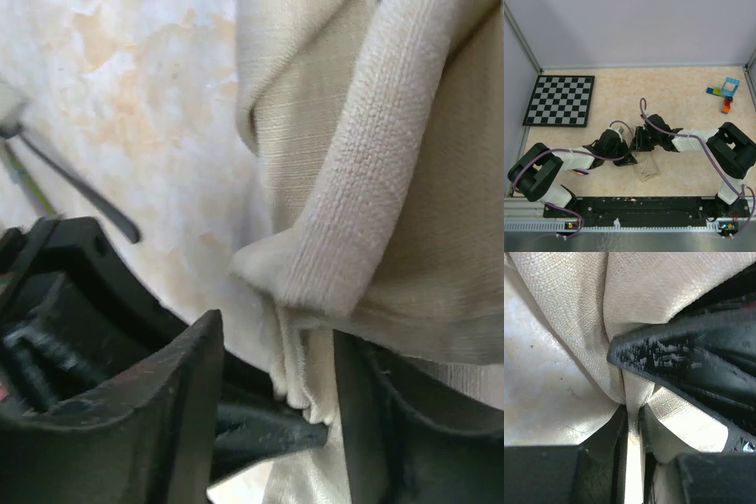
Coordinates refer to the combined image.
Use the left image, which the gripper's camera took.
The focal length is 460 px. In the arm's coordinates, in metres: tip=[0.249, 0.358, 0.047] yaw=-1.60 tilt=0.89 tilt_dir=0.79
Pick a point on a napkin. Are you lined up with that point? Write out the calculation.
Napkin: at (433, 210)
Going straight down, the gripper lands at: (334, 291)
Gap right in the image ≈ 0.042 m
Gap up in the image ≈ 0.040 m
Image right, in the arm's axes = (cos(yaw), sin(yaw)) = (cos(-1.60), sin(-1.60)) = (-0.029, -1.000)
Image up, in the arm's axes = (-sin(yaw), cos(yaw)) = (1.000, -0.029)
Move = gap right × image right + gap up × image up = 0.042 × (-0.029, -1.000) + 0.040 × (1.000, -0.029) = (0.039, -0.043) m
Goal = tip + move = (0.249, 0.358) + (0.039, -0.043) = (0.288, 0.315) m
Length of the move = √(0.039² + (-0.043)²) = 0.058 m
Lined up (within 0.02 m)? 0.058 ≥ 0.02, so no
